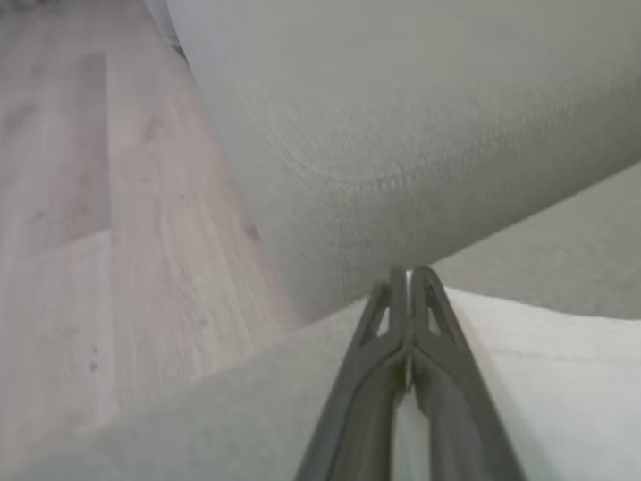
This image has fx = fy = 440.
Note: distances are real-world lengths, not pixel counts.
distance from pixel <448, 86> to pixel <207, 333>: 52.4 centimeters
distance from pixel <179, 97> to pixel <548, 139>: 122.7 centimeters
distance from pixel <128, 54> to pixel <71, 206>: 92.1 centimeters
more distant of pixel <448, 86> / pixel <207, 333>: pixel <207, 333>
estimated depth of pixel <335, 52>: 43.0 centimeters
